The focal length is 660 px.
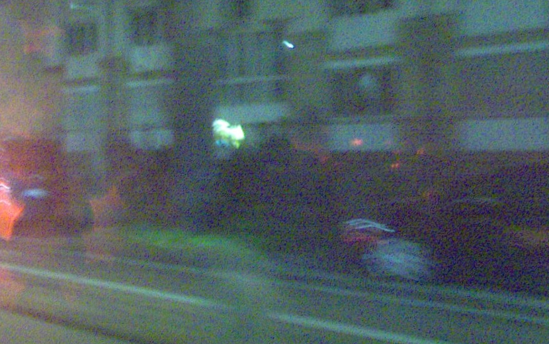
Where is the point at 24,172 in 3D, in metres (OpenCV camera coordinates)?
(-5.04, 0.04, 12.72)

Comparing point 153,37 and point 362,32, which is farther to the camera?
point 153,37

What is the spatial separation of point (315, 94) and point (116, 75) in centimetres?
843

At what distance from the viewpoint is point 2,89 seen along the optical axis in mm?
33737

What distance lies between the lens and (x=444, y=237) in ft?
26.7

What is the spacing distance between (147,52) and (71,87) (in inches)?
165

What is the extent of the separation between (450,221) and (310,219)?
5211 mm

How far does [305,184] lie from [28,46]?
25951 millimetres

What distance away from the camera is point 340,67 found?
20.5 meters

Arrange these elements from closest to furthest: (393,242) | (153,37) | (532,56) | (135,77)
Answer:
1. (393,242)
2. (532,56)
3. (135,77)
4. (153,37)

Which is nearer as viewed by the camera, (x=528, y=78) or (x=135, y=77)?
(x=528, y=78)

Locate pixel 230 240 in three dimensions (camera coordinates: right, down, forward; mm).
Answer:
(-674, 986, 10010)

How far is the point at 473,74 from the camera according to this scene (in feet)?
61.3

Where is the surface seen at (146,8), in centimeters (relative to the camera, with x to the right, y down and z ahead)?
(-478, -595, 2422)

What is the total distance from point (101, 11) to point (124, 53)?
2113mm

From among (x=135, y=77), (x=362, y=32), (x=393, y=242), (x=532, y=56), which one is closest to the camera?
(x=393, y=242)

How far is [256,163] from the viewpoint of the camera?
59.2 ft

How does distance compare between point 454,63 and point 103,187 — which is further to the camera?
point 103,187

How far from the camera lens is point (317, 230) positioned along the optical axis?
11.7 meters

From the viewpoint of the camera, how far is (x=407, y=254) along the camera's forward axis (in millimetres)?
8378

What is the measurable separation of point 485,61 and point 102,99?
13890 millimetres

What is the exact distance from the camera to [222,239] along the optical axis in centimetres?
997

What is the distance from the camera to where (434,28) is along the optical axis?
19032 millimetres
